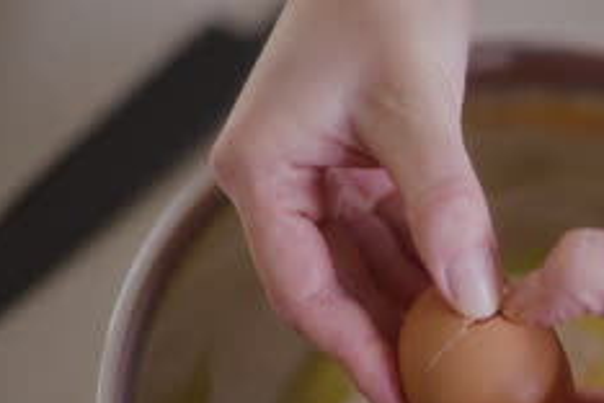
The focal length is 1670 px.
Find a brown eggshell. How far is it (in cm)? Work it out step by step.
Pixel: (481, 373)
Opposite edges: (398, 344), (571, 401)
Size in the image = sqrt((571 - 398)^2 + (401 - 344)^2) = 182 px
Physical size ≈ 4.6 cm
Distance = focal length * physical size / size in the image = 1670 * 4.6 / 182 = 42.2 cm
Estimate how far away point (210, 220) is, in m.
0.484
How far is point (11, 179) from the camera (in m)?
0.557
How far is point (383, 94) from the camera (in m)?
0.421
